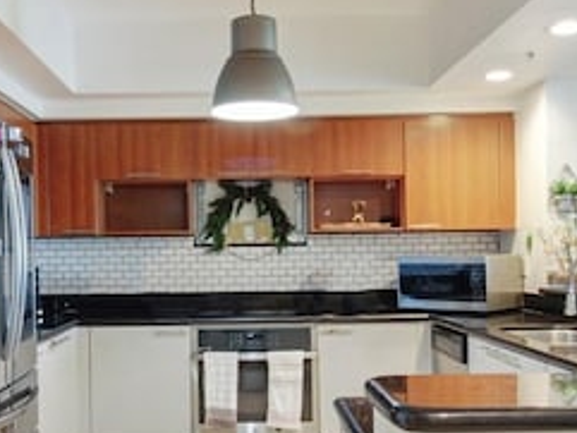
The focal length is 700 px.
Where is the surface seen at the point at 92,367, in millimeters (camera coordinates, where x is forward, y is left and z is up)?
(4084, 1183, -910)

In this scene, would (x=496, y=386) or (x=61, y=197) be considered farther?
(x=61, y=197)

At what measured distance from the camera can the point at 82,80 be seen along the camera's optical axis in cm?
414

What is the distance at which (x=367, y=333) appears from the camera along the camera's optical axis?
13.8 feet

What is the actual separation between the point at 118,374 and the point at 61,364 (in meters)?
0.45

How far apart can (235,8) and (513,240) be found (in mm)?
2259

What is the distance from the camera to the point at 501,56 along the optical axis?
11.8 feet

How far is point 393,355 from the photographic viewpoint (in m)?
4.20

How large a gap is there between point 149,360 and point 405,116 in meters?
2.19

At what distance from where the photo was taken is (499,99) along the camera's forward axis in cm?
453

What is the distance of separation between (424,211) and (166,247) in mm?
1706

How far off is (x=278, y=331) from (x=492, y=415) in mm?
3180

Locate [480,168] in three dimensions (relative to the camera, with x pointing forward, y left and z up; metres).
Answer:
(4.58, -1.19, 0.28)

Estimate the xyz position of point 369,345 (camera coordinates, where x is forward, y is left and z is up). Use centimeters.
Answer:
(421, -47, -78)

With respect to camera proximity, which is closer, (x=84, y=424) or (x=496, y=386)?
(x=496, y=386)

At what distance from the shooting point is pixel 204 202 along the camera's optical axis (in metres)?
4.71

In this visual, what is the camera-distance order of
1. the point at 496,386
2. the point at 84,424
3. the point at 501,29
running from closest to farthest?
the point at 496,386 < the point at 501,29 < the point at 84,424

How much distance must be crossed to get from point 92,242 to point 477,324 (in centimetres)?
251

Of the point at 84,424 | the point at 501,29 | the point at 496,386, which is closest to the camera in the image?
the point at 496,386

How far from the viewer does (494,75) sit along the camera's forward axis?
4022mm

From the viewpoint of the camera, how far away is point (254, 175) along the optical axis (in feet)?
14.6

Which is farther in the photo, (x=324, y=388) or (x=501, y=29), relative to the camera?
(x=324, y=388)

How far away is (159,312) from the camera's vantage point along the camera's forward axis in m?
4.60
